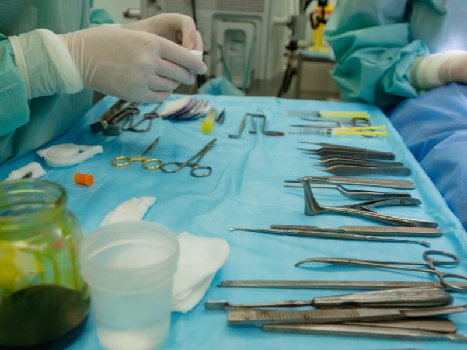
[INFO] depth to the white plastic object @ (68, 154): 31.9 inches
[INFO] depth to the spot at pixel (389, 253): 25.3 inches
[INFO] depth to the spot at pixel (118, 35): 29.7 inches
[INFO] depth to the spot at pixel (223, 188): 30.1 inches
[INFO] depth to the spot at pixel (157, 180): 30.7 inches
